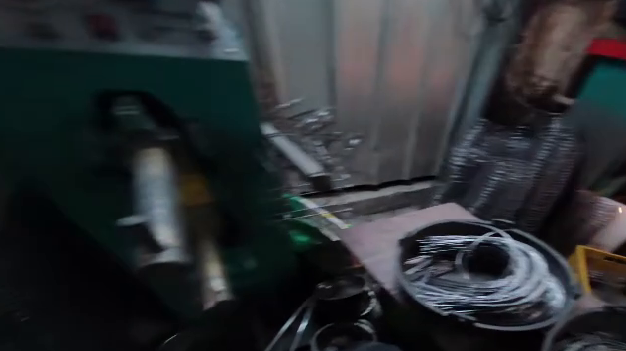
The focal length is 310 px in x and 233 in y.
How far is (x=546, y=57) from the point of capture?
1.663 meters

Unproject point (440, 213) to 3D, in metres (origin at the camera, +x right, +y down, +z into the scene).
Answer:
(0.367, 0.136, 0.872)

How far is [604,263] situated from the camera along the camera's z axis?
1.150 metres

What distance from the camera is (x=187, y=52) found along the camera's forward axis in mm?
581

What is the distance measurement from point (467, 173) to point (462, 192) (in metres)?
0.108

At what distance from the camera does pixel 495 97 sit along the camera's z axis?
1524mm

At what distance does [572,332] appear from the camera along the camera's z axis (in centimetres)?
42.7

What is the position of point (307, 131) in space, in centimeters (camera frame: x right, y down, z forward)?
(-0.2, -12.9, 81.3)

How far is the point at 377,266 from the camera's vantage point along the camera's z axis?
26.58 inches

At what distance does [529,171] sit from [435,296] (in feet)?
3.062

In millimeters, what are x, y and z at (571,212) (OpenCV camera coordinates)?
(1250, 200, 1266)

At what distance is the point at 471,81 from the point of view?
144.2cm

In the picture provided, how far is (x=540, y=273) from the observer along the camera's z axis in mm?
487

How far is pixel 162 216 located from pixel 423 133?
1375 millimetres

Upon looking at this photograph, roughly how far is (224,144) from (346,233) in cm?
41.1

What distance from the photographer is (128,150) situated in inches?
21.93
